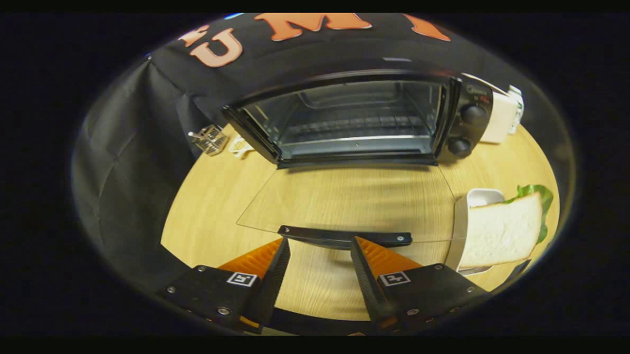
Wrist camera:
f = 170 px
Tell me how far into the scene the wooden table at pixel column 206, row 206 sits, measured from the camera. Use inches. 17.0 in
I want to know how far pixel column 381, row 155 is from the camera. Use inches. 11.0 in
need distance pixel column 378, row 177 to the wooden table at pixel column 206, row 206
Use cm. 46.4 cm
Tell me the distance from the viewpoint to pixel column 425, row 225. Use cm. 20.6 cm
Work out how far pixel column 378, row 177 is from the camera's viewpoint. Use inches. 11.2 in
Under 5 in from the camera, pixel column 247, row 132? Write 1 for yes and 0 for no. 0
